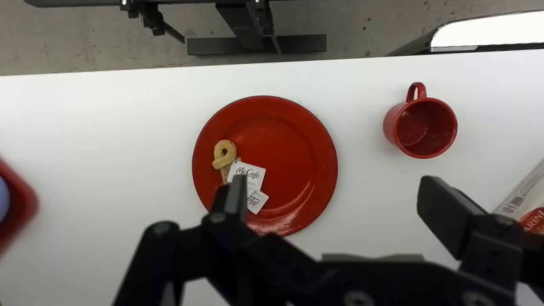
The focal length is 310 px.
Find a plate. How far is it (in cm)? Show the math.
Position in the image: (289, 157)
Edges: (200, 133), (333, 192)
Apparent size = sqrt((333 - 200)**2 + (192 - 133)**2) = 145 px
Physical size ~ 26.2 cm
Depth = focal length * physical size / apparent size = 310 * 26.2 / 145 = 56.0 cm
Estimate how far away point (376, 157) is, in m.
0.557
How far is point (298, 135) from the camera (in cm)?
56.1
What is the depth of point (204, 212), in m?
0.602
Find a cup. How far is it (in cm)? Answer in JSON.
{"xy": [419, 126], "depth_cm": 53.6}
